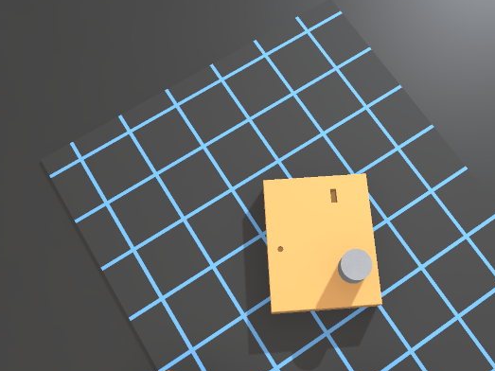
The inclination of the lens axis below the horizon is 72°.
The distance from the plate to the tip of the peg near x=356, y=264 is 2.0 centimetres.
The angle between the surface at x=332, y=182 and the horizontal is 0°.
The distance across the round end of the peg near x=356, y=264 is 2.3 centimetres.
